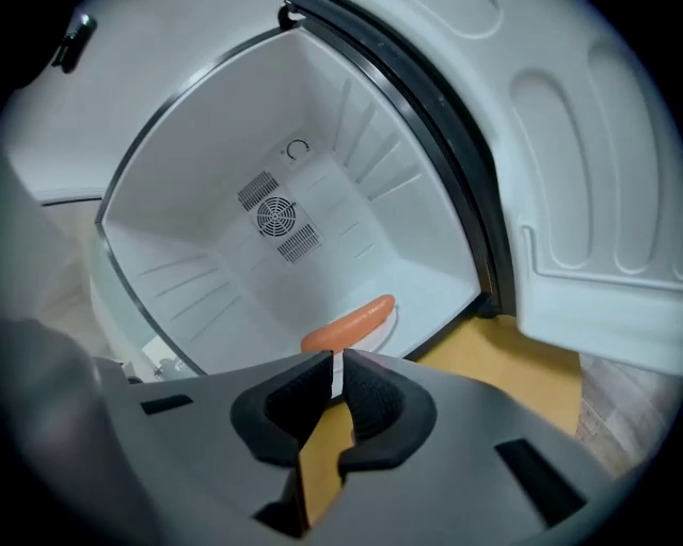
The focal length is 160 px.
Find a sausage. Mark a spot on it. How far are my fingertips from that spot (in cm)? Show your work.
Where the fingertips would meet: pixel (330, 346), depth ≈ 10.7 cm
Sausage: pixel (347, 331), depth ≈ 23.5 cm
Ahead = object depth - fingertip depth = 23.5 - 10.7 = 12.8 cm
Right of the fingertips ≈ 1.8 cm
Down from the fingertips ≈ 3.9 cm
Straight-line distance = √(ahead² + right² + down²) = √(12.8² + 1.8² + 3.9²) = 13.5 cm
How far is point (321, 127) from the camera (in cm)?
23.6
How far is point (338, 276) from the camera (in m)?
0.365
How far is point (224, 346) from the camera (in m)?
0.211
